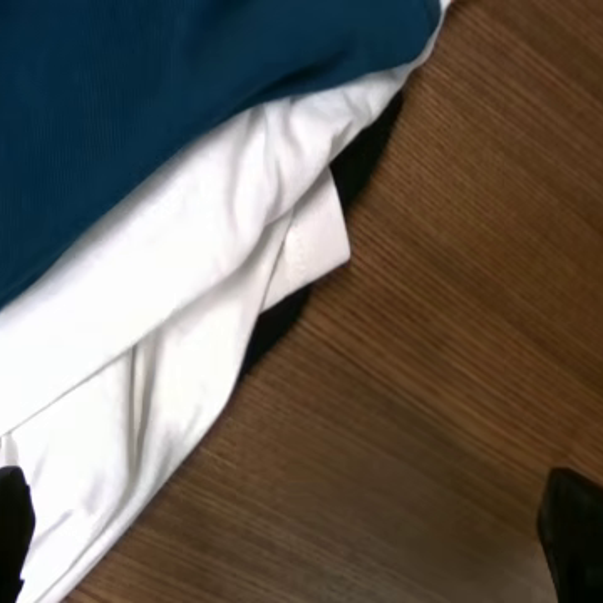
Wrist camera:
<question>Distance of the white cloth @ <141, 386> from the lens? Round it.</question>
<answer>Around 7 inches.</answer>
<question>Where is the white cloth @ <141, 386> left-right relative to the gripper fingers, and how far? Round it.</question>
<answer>Left 2 inches.</answer>
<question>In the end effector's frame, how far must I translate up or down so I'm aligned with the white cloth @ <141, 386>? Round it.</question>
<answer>Down 1 inch.</answer>
